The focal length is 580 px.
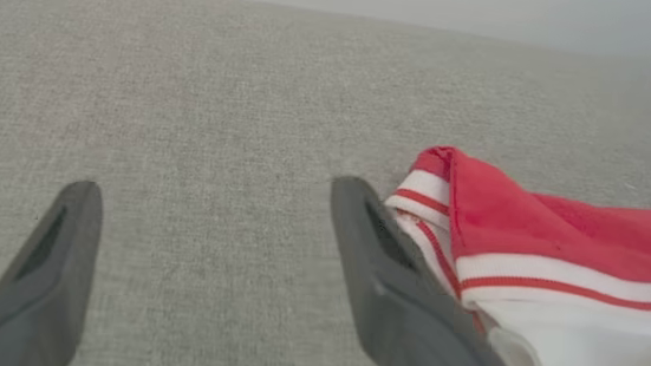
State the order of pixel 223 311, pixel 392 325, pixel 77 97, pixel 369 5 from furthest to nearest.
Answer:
1. pixel 369 5
2. pixel 77 97
3. pixel 223 311
4. pixel 392 325

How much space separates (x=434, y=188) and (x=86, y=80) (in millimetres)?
166

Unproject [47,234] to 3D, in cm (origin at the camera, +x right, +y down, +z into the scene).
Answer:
(-4.2, 0.8, 8.5)

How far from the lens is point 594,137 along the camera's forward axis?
1.029ft

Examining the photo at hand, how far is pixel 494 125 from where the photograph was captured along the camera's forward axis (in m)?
0.301

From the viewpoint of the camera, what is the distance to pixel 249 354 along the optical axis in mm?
183

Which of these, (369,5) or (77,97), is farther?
(369,5)

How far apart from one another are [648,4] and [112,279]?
2.072 ft

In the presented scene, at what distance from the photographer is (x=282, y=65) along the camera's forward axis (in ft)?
1.017

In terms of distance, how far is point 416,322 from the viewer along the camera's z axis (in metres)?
0.080

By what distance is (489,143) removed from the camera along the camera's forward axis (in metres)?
0.288

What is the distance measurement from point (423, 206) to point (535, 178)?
0.074m

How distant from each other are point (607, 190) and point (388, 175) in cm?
10.0

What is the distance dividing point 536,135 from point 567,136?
1.8cm

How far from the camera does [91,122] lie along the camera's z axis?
243mm

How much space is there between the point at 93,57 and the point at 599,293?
9.41 inches

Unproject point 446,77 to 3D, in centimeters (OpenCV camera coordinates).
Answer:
(6.6, -5.9, 33.2)

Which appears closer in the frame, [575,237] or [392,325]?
[392,325]

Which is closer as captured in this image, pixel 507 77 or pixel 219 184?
pixel 219 184

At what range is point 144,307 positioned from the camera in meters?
0.184

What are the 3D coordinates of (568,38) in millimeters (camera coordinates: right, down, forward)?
(255, -155, 646)

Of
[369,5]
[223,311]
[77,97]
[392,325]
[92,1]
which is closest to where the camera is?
[392,325]

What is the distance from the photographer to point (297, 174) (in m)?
0.244
